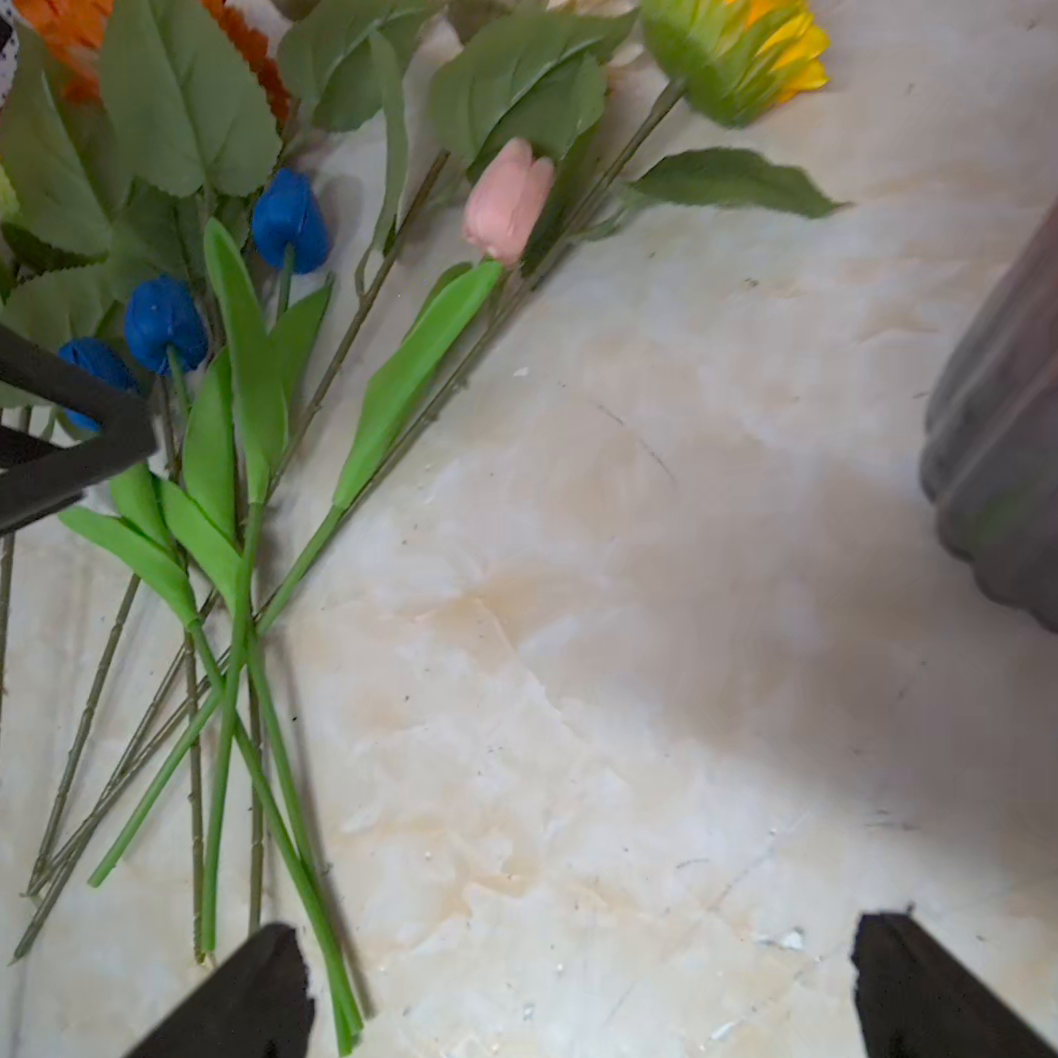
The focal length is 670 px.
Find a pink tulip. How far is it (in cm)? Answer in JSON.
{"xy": [512, 189], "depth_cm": 27.7}
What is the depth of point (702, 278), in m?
0.27
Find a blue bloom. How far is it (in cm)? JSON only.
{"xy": [285, 222], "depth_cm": 31.8}
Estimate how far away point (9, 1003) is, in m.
0.28
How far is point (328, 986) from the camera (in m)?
0.24
